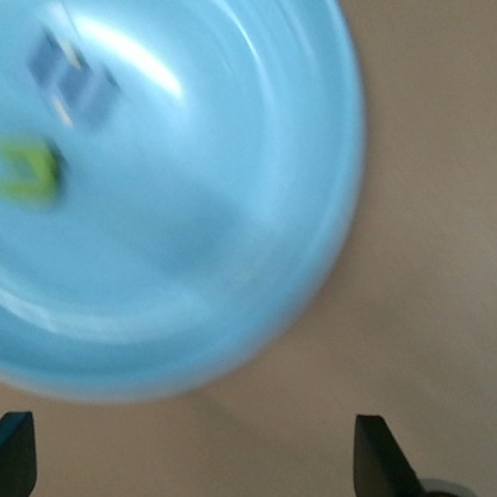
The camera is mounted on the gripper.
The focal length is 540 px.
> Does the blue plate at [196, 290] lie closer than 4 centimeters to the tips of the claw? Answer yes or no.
no
